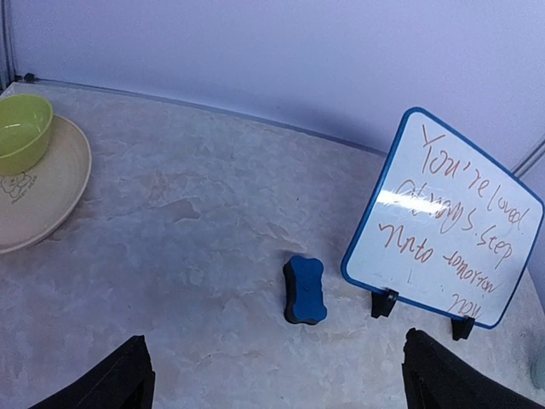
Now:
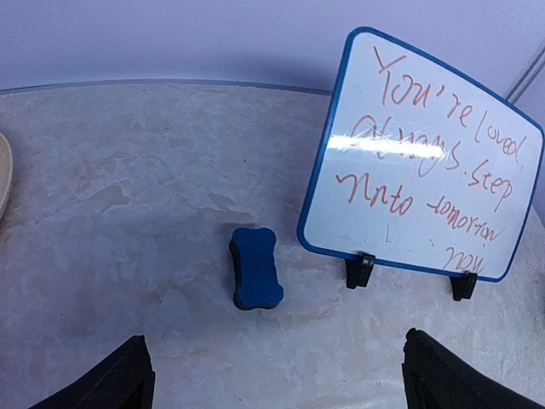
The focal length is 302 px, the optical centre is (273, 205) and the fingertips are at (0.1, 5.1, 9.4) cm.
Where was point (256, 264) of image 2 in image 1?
[307, 287]
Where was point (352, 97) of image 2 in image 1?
[400, 164]
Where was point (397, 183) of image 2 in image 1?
[423, 236]
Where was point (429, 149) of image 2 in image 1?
[451, 212]
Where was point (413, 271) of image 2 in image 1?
[424, 310]
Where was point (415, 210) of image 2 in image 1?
[434, 259]
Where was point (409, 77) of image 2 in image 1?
[445, 153]
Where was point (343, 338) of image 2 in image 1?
[365, 357]
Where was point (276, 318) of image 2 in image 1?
[316, 333]
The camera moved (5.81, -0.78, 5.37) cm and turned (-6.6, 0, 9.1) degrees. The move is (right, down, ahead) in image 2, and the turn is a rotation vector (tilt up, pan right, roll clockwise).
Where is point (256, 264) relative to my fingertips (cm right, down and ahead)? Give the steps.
Same point in image 1: (307, 287)
Lens distortion: small
Corrected for the turn = (307, 287) rotated by (6.6, 0, -9.1) degrees = (316, 245)
Shift in x = 316 - 256 = 60 px
Pixels from centre = 316 - 273 = 43 px
Depth = (focal length * move right - pixels from centre * move ahead) / shift = (302 * 5.81 - 43 * 5.37) / 60 = (1754.62 - 230.91) / 60 = 1523.71 / 60 = 25.4 cm
Right of the camera: about -1.4 cm
Down from the camera: about 5.1 cm
From the fingertips = (right, down, depth) - fingertips = (-1.4, 5.1, 25.4) - (0.1, 5.1, 9.4) = (-1.5, 0.0, 16.0) cm
Between the fingers? no
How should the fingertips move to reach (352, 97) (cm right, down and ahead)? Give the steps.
Same point in image 1: (400, 164)
Lens distortion: too large to triangulate
Estimated depth: about 23.9 cm
Right of the camera: about 6.7 cm
Down from the camera: about -9.1 cm
From the fingertips = (right, down, depth) - fingertips = (6.7, -9.1, 23.9) - (0.1, 5.1, 9.4) = (6.6, -14.2, 14.5) cm
Between the fingers? no
